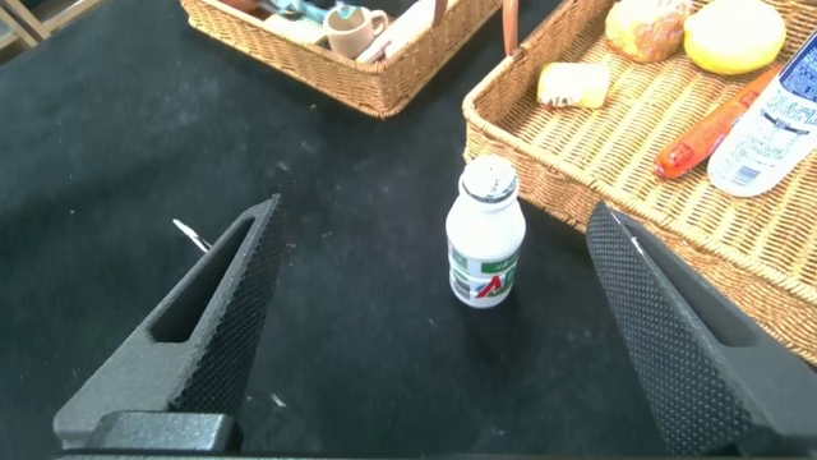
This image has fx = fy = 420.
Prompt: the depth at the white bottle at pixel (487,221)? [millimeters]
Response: 244 mm.

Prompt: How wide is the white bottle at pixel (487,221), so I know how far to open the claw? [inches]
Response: 1.9 in.

